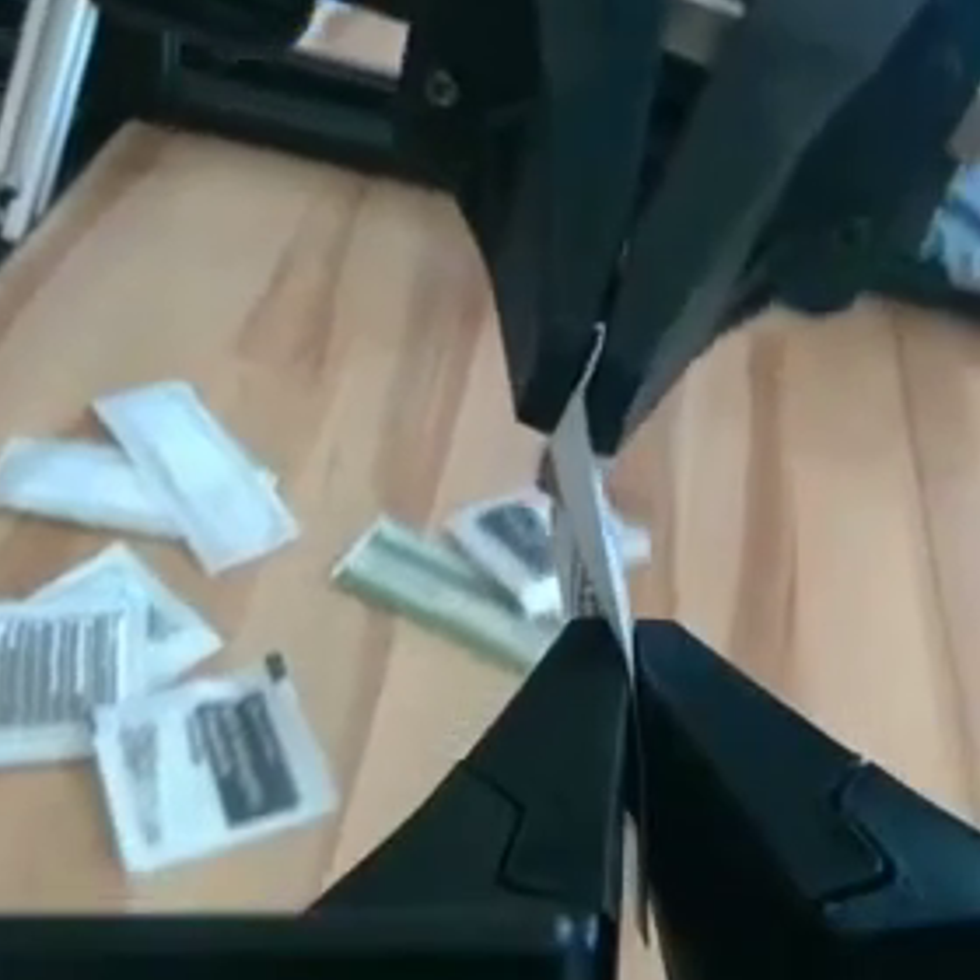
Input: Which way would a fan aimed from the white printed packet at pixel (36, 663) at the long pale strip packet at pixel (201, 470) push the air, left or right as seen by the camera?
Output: Right.
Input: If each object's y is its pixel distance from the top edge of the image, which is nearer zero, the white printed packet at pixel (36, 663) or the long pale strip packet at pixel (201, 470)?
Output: The long pale strip packet.
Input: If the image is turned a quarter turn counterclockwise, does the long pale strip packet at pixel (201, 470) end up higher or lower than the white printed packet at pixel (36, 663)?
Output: Higher.
